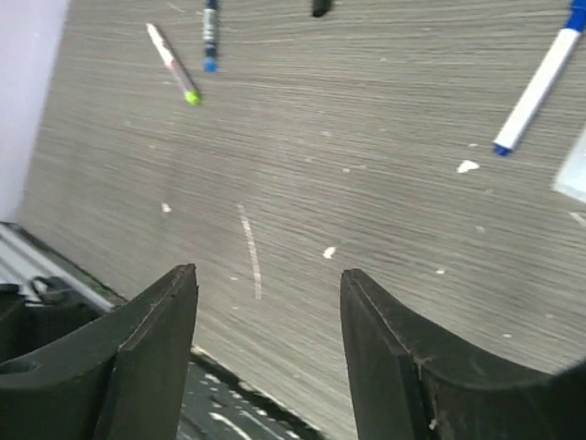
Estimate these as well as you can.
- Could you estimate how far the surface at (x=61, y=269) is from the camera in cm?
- 56.4 centimeters.
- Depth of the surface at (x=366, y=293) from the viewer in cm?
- 11.8 centimeters.
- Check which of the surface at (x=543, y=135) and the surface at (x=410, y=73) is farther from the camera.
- The surface at (x=410, y=73).
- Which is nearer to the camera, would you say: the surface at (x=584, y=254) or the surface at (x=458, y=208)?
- The surface at (x=584, y=254).
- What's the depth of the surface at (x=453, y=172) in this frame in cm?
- 29.6 centimeters.
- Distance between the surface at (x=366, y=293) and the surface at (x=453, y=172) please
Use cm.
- 19.9 centimeters.
